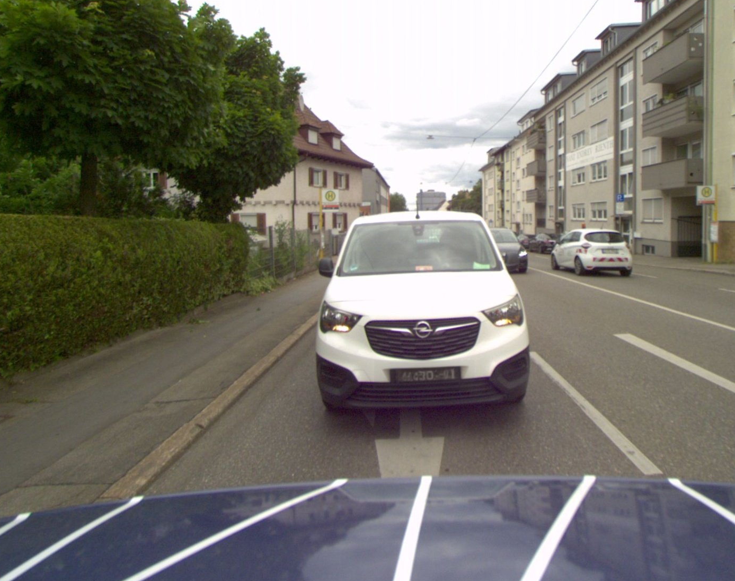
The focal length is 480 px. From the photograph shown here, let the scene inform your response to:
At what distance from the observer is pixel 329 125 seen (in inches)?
1336

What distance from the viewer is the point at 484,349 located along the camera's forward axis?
3540 millimetres

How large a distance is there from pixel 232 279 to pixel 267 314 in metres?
1.27

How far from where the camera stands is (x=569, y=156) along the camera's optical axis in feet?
121

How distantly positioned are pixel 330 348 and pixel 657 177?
2341 cm

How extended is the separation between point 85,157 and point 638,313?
8809mm

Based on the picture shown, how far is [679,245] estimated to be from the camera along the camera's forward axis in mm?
22278

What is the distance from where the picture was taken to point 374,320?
12.3ft

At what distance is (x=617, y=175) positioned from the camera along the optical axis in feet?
91.9

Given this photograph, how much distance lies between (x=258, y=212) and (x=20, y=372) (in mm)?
25999

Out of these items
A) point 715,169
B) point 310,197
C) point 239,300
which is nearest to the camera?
point 239,300

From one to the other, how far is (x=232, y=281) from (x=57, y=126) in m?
5.29

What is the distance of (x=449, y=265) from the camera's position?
5.47 meters

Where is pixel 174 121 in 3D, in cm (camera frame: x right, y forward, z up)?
(-233, 609, 211)

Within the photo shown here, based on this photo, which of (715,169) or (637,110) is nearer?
(715,169)

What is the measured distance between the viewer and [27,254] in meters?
5.11

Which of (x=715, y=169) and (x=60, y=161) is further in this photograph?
(x=715, y=169)

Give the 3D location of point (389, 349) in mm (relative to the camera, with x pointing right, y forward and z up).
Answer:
(188, 3567, -413)

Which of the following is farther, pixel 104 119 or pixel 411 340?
pixel 104 119

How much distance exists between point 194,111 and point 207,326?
12.4 ft

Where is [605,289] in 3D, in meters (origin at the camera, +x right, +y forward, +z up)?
(6.27, 12.00, 0.03)

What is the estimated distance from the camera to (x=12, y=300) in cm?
488

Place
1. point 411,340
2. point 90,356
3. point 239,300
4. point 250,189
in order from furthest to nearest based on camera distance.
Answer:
point 239,300 → point 250,189 → point 90,356 → point 411,340
